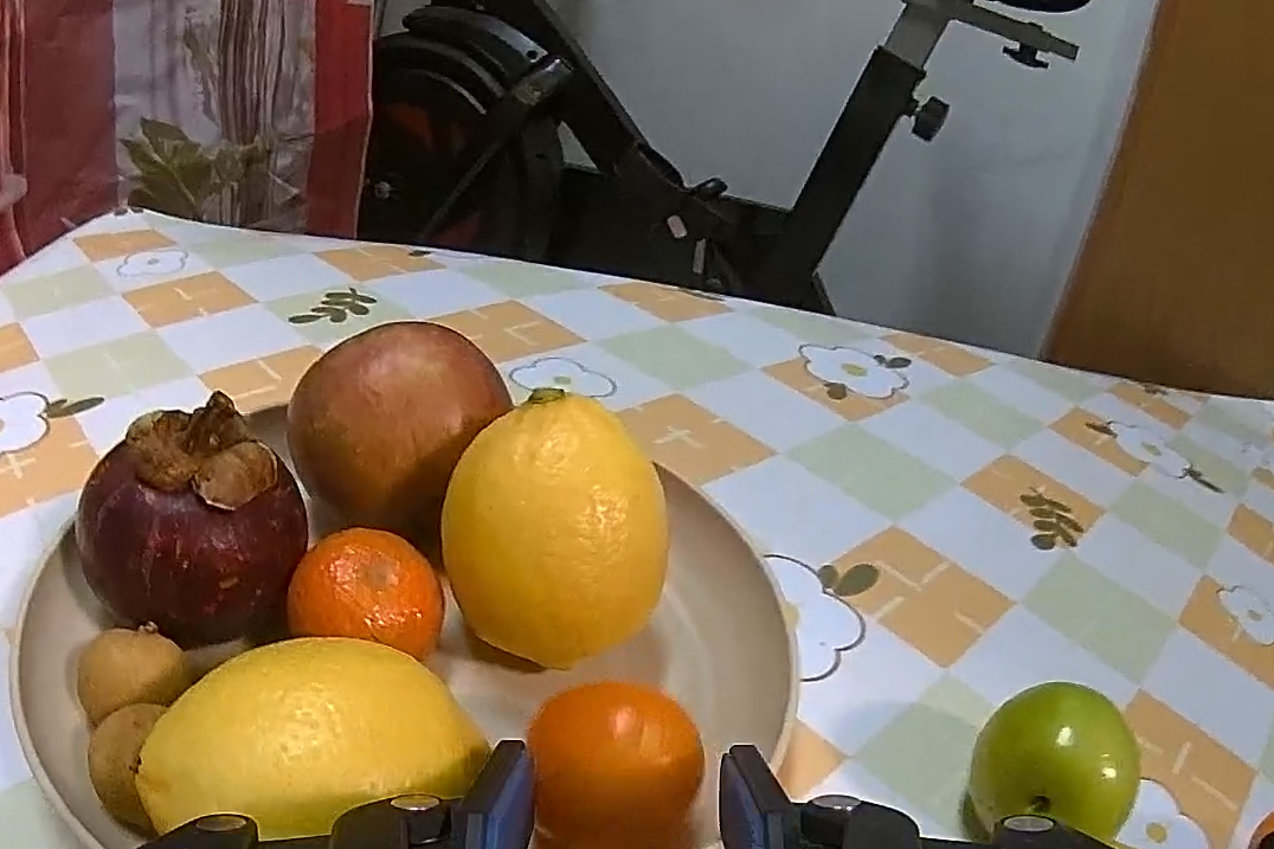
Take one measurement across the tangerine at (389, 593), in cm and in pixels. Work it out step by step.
Actual span ≈ 3.6 cm
Edges: (294, 575), (443, 604)
Apparent span = √((443 − 294)² + (604 − 575)²) = 152 px
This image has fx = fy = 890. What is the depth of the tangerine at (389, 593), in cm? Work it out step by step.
Depth = focal length × actual span ÷ apparent span = 890 × 3.6 ÷ 152 = 21.1 cm
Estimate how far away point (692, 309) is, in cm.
46.3
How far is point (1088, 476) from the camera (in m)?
0.393
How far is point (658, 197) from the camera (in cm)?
86.9
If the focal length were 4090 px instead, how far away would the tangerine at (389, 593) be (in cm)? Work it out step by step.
Depth = focal length × actual span ÷ apparent span = 4090 × 3.6 ÷ 152 = 96.9 cm
